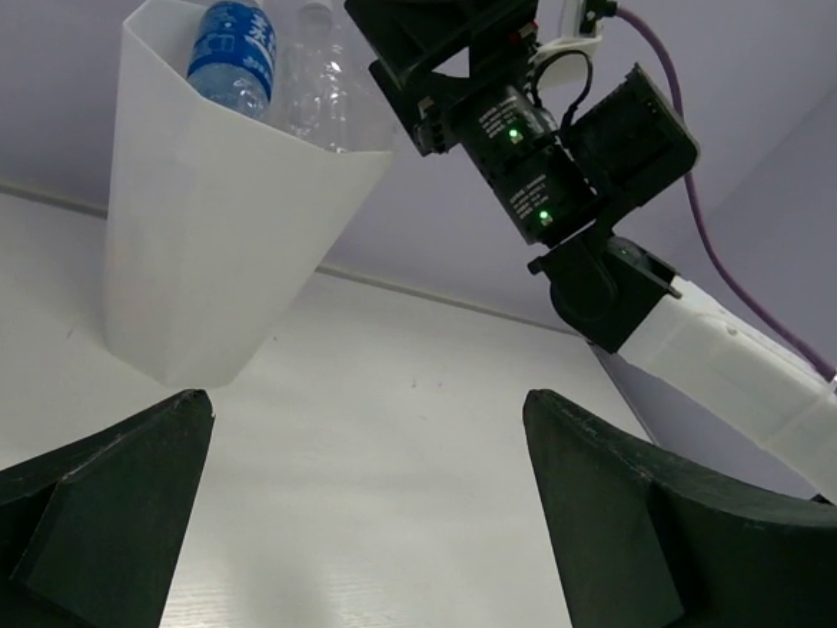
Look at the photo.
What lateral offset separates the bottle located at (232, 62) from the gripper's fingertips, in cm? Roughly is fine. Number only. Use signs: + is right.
-11
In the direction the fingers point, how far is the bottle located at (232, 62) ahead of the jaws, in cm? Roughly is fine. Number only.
33
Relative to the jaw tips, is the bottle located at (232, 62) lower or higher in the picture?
higher
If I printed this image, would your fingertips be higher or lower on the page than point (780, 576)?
higher
